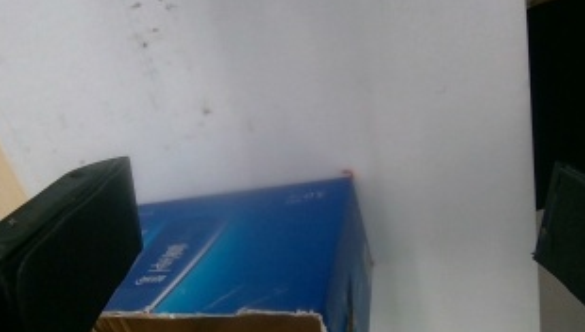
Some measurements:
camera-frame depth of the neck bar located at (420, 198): Not found.
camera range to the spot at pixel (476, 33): 291 millimetres.
